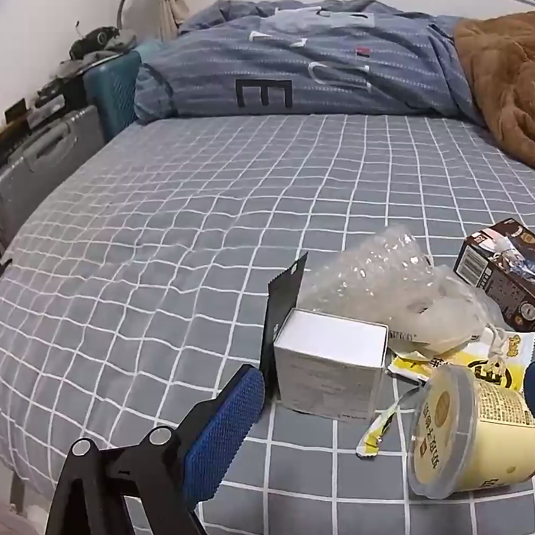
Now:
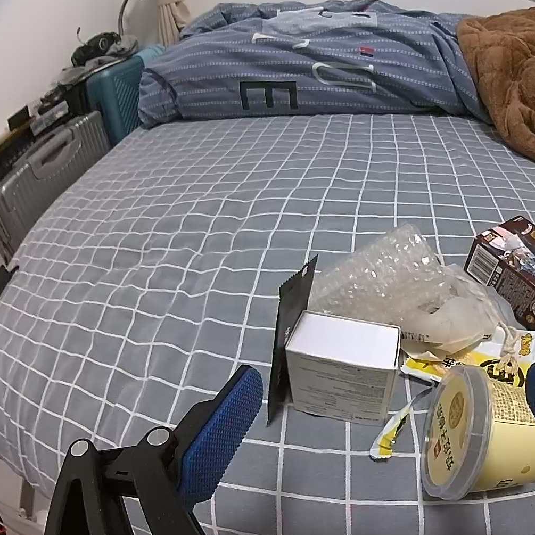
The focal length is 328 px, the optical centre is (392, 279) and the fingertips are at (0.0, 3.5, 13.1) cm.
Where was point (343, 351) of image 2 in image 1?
[331, 349]
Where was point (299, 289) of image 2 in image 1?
[288, 287]
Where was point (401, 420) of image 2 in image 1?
[388, 418]
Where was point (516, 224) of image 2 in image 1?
[506, 226]
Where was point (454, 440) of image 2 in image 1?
[440, 439]
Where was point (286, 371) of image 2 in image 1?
[274, 368]
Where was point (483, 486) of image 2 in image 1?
[469, 486]
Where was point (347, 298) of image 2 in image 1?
[336, 296]
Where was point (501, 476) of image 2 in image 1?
[486, 476]
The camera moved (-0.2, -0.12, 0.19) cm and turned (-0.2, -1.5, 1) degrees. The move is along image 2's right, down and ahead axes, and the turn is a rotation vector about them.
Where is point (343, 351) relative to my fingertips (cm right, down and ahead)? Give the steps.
In image 1: (331, 349)
Lens distortion: small
Corrected for the turn = (331, 349) rotated by (0.2, 1.5, -1) degrees = (341, 348)
Parallax in y = 348 - 351 = -3 px, too small to triangulate
Depth ≈ 20.0 cm
Right of the camera = (x - centre x) * depth / focal length = (343 - 392) * 20.0 / 328 = -3.0 cm
Down from the camera = (y - centre y) * depth / focal length = (351 - 279) * 20.0 / 328 = 4.4 cm
Offset = (right, down, depth) - fingertips = (-3.0, 4.4, 20.0) - (0.0, 3.5, 13.1) = (-3.0, 0.9, 6.9) cm
Between the fingers? no
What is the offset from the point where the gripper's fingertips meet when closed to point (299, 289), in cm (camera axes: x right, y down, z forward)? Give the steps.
In image 1: (288, 287)
Lens distortion: small
Corrected for the turn = (288, 287) rotated by (0.2, 1.5, -1) degrees = (298, 288)
Parallax in x = 298 - 299 = -1 px, too small to triangulate
Depth ≈ 19.9 cm
Right of the camera = (x - centre x) * depth / focal length = (299 - 392) * 19.9 / 328 = -5.6 cm
Down from the camera = (y - centre y) * depth / focal length = (289 - 279) * 19.9 / 328 = 0.6 cm
Offset = (right, down, depth) - fingertips = (-5.6, 0.6, 19.9) - (0.0, 3.5, 13.1) = (-5.6, -2.9, 6.8) cm
Between the fingers? no
